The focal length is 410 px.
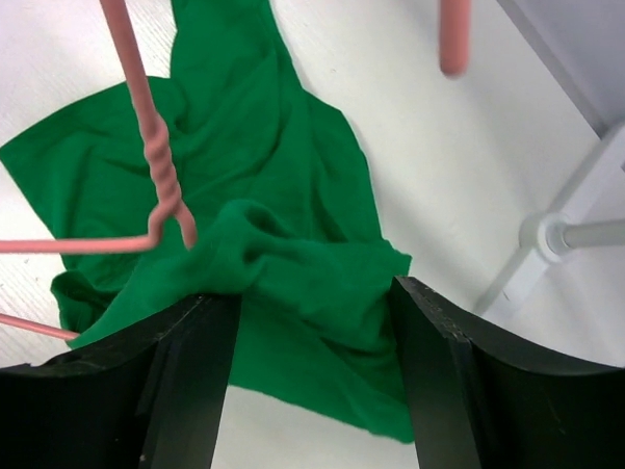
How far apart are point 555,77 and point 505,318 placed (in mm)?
295

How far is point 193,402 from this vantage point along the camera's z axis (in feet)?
0.318

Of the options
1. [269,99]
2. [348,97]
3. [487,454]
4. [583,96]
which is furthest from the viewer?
[583,96]

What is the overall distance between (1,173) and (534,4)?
58.3cm

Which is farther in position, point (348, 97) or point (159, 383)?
point (348, 97)

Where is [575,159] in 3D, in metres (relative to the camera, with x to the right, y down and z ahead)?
(0.312, -0.089, 0.479)

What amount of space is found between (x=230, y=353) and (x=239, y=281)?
0.029 m

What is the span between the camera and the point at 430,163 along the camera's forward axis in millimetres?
436

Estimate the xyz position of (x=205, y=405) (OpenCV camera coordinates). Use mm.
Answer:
(-28, 44, 107)

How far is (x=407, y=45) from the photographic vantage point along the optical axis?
1.433 ft

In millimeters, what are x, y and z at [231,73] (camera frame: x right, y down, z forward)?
(-72, -142, 358)

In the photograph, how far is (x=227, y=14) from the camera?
367 millimetres

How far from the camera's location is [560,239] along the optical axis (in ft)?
1.400

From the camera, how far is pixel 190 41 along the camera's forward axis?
1.189ft

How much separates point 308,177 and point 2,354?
0.297m

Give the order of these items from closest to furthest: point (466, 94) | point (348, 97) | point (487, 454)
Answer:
point (487, 454), point (348, 97), point (466, 94)

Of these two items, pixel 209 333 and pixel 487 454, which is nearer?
pixel 487 454

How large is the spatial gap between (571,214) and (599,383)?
1.580 feet

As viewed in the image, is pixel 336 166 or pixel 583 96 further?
pixel 583 96

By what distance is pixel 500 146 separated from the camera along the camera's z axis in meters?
0.457

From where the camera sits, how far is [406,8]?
43.9cm

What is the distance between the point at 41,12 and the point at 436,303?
1.409 feet

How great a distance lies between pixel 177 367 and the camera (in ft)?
0.282
